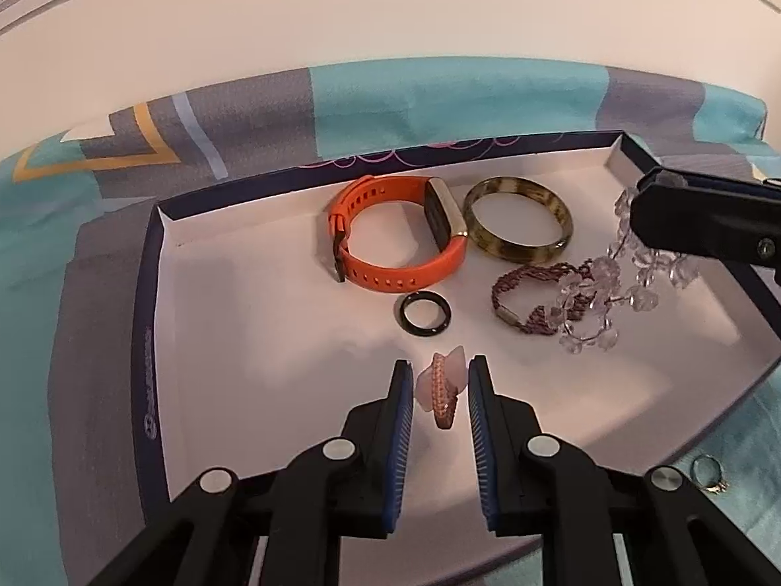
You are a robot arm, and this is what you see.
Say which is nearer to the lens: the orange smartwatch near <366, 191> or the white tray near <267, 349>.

Measured from the camera, the closer of the orange smartwatch near <366, 191> and the white tray near <267, 349> is the white tray.

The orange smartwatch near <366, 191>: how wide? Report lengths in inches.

The width across the orange smartwatch near <366, 191> works out to 2.4 inches.

